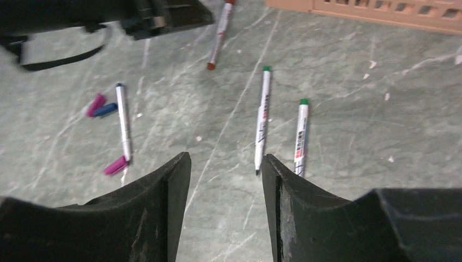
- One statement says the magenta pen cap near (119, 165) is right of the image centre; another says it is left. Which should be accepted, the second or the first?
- the second
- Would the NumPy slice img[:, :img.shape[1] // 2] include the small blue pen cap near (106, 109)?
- yes
